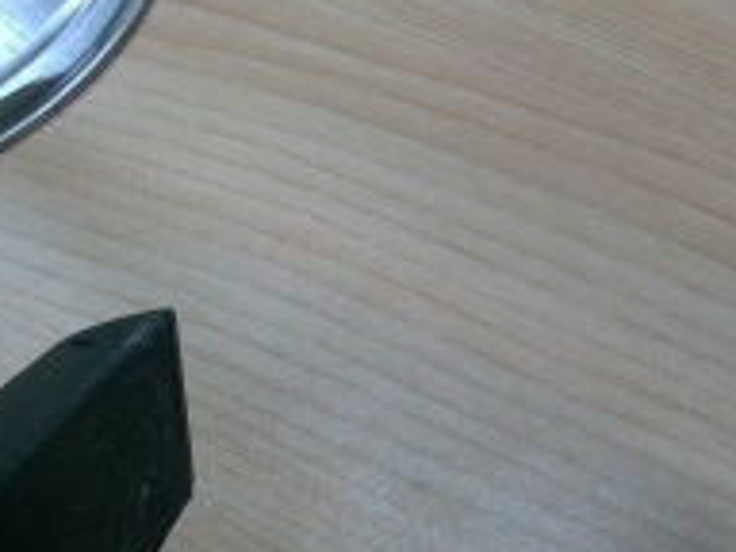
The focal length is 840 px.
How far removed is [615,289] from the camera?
5.70 inches

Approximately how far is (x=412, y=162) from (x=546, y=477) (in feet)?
0.213

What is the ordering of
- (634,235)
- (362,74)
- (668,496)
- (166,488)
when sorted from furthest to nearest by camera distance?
(362,74) → (634,235) → (668,496) → (166,488)

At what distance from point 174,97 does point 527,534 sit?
0.108 metres

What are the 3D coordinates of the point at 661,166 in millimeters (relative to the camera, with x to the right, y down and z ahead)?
(57, -21, 156)

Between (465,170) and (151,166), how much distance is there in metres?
0.059

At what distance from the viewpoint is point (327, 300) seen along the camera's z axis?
0.148 m

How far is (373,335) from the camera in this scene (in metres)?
0.144

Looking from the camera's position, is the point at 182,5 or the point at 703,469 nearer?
the point at 703,469

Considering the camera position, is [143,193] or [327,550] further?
[143,193]

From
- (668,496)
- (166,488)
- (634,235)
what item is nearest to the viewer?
(166,488)

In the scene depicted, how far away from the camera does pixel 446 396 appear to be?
13.8 centimetres

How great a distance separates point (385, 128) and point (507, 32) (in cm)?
3.6

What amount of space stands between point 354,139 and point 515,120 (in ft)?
0.105

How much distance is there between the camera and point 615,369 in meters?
0.138

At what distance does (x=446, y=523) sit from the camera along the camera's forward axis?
129 mm

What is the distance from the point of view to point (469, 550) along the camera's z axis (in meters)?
0.126

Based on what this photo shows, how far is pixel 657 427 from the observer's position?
133 mm

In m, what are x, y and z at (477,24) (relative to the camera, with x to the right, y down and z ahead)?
(0.024, -0.053, 0.176)

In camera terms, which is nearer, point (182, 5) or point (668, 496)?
point (668, 496)

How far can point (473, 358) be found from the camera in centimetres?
14.1

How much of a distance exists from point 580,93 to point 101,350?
0.119 m

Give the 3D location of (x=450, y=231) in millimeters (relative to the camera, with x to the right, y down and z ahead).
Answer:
(16, -8, 153)
